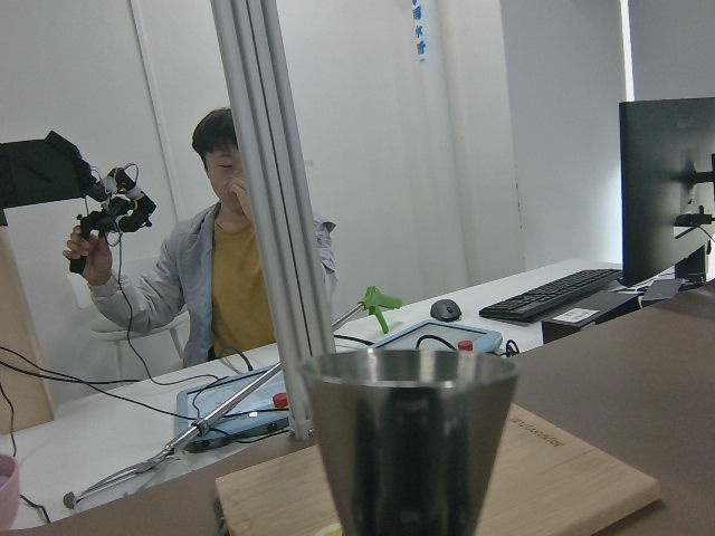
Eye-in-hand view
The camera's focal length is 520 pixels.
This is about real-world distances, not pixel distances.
The distance from the spot at (56, 75) to the spot at (327, 76) is 1.21 meters.
The vector from the spot at (547, 277) to the spot at (425, 337) has a length of 0.66 meters.
Depth comparison of the spot at (547, 277) and the spot at (410, 174): the farther is the spot at (410, 174).
Of the spot at (327, 76) and the spot at (425, 337), the camera is farther from the spot at (327, 76).
The spot at (56, 75) is at a depth of 2.10 meters.
From the viewpoint of this photo, the spot at (599, 501) is 0.41 meters away.
The range from the camera to the spot at (194, 419) is 0.87 meters.
